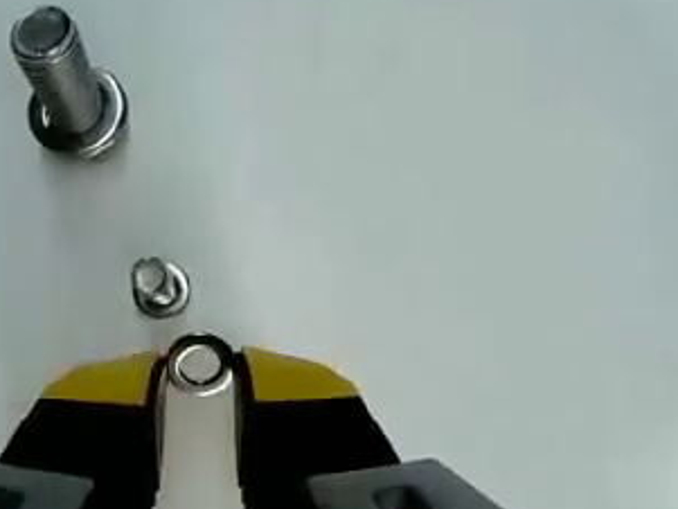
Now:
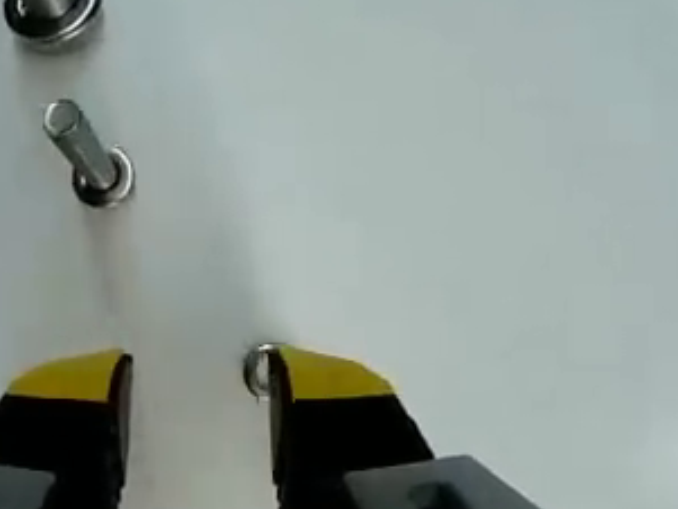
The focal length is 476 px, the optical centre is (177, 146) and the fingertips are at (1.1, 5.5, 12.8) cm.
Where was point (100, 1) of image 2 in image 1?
[123, 111]
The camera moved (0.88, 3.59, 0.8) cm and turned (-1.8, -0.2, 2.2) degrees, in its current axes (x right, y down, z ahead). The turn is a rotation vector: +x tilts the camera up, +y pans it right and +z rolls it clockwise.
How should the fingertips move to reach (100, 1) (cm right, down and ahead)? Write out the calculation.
In image 1: (123, 111)
Lens distortion: small
With the camera's turn undone = (123, 111) rotated by (1.8, 0.2, -2.2) degrees = (123, 98)
Shift in y = 98 - 1 = 97 px
Pixels from centre = 98 - 146 = -48 px
Depth = (focal length * move down - pixels from centre * move ahead) / shift = (476 * 3.59 - (-48) * 0.8) / 97 = (1708.84 - (-38.4)) / 97 = 1747.24 / 97 = 18.0 cm
Right of the camera: about -3.0 cm
Down from the camera: about -5.7 cm
Offset = (right, down, depth) - fingertips = (-3.0, -5.7, 18.0) - (1.1, 5.5, 12.8) = (-4.1, -11.2, 5.2) cm
Between the fingers? no
